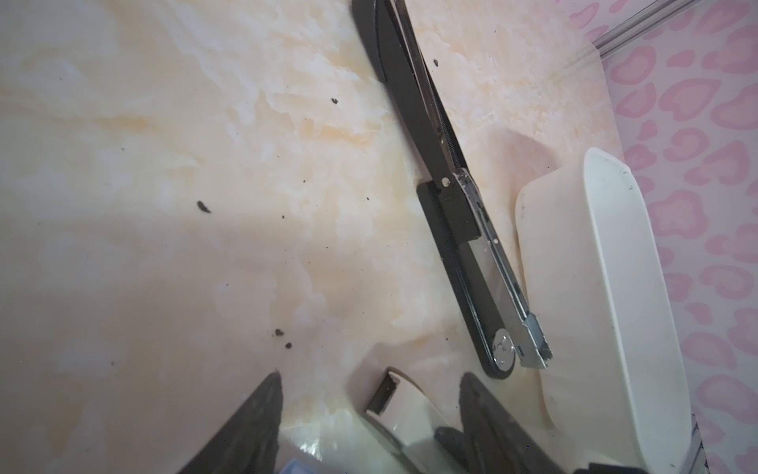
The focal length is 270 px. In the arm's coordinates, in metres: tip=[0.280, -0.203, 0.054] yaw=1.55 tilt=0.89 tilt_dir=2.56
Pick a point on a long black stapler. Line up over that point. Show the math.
Long black stapler: at (501, 321)
Spot straight below the gripper: (313, 366)
Offset right in the picture: about 0.131 m
Offset up in the picture: about 0.018 m
Picture right, in the arm's axes = (cos(yaw), sin(yaw)) = (cos(1.55), sin(1.55)) = (0.021, 1.000)
Picture up, in the arm's axes = (-sin(yaw), cos(yaw)) = (-1.000, 0.021)
Move = offset right * picture right + offset up * picture up = 0.131 * (0.021, 1.000) + 0.018 * (-1.000, 0.021) = (-0.015, 0.131) m
Goal = tip + move = (0.280, -0.203) + (-0.015, 0.131) = (0.265, -0.072) m
Length of the move = sqrt((-0.015)^2 + 0.131^2) = 0.132 m
Already lined up (within 0.02 m)? 0.132 >= 0.02, so no
